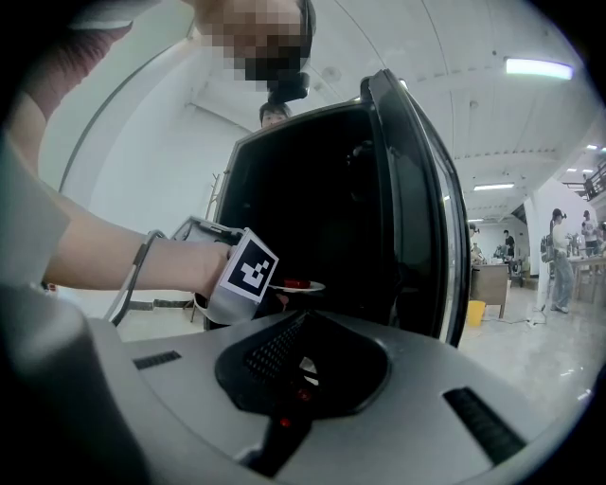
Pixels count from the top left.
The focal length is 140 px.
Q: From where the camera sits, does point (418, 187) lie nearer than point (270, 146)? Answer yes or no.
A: Yes.
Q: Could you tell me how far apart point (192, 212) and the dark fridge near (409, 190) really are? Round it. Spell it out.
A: Two hundred one centimetres.
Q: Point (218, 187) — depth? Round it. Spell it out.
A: One hundred fifty-seven centimetres.
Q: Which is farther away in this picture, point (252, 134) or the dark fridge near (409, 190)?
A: Point (252, 134).
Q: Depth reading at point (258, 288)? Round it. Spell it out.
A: Fourteen centimetres.
